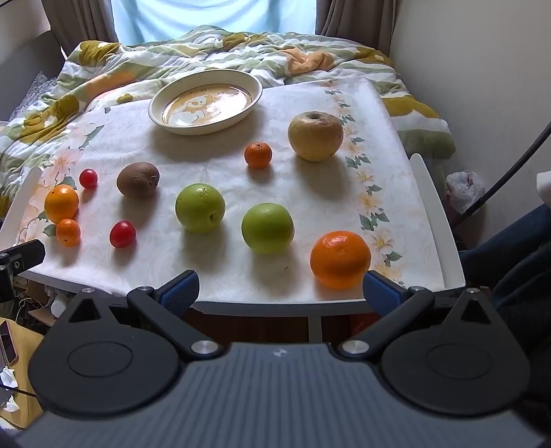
(1) How far does the camera sit from the spot at column 171, row 34 in inches?
Solution: ~48.8 in.
(2) How far does the camera sit from the spot at column 314, row 237 in inches?
Solution: ~10.8 in.
(3) How far does the camera sit from the spot at column 261, row 431 in inches?
Solution: ~1.2 in.
(4) How far does the camera sit from the spot at column 89, row 54 in inches?
Solution: ~30.6 in.
(5) How far does the camera sit from the spot at column 449, row 354 in inches?
Solution: ~1.7 in.
(6) How far does the camera sit from the spot at column 368, row 192 in inches?
Solution: ~12.1 in.
